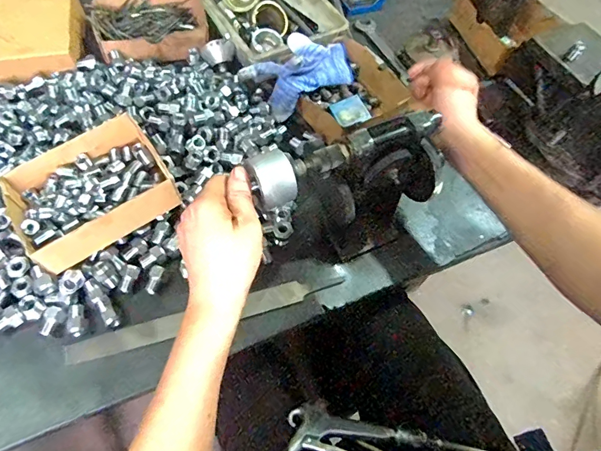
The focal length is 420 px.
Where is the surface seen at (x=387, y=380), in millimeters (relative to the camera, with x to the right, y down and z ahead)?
(111, 200, 579)

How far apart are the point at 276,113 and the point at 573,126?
1.307 ft

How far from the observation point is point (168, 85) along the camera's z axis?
0.573 metres

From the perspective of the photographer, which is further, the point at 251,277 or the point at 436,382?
the point at 436,382

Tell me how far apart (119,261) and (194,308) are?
19.0cm

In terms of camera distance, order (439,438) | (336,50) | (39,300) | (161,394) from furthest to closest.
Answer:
(336,50)
(439,438)
(39,300)
(161,394)

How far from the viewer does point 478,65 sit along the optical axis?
718mm

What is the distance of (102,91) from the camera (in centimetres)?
56.1

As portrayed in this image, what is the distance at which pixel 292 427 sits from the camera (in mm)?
556

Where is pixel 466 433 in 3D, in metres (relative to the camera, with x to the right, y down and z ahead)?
(0.195, 0.245, 0.541)

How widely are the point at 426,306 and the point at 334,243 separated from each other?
0.767 metres

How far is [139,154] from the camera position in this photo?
0.467 m

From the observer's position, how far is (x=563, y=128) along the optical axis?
60.3 cm

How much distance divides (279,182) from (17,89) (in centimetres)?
46.5

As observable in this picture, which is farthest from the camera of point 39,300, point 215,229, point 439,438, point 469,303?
point 469,303

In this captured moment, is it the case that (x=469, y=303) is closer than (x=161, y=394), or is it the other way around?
(x=161, y=394)

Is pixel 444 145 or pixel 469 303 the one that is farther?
pixel 469 303

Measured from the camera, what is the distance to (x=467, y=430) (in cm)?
54.3

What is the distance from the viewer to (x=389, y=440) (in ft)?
1.761

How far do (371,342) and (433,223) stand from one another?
0.185 metres

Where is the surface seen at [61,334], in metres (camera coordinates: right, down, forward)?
(-0.242, 0.111, 0.418)

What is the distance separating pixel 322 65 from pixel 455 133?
0.786 ft

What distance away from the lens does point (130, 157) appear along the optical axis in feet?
1.572
